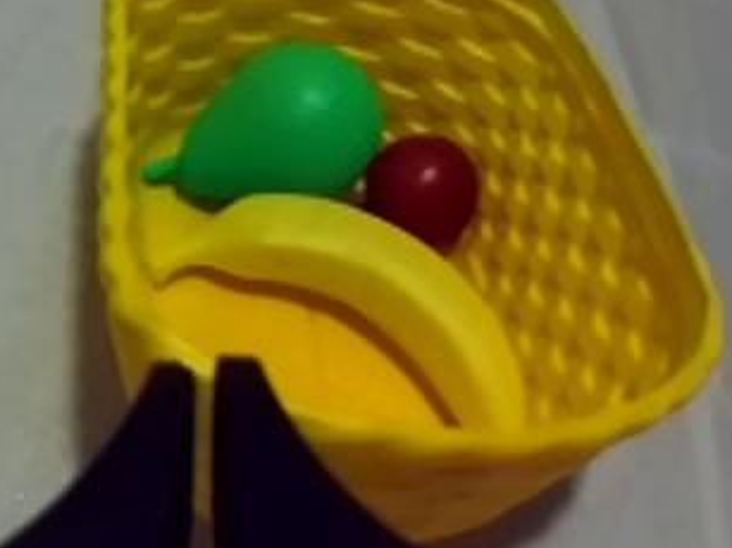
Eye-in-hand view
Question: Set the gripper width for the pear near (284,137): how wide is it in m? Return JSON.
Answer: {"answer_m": 0.071}

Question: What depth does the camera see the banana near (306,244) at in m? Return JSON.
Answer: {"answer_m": 0.323}

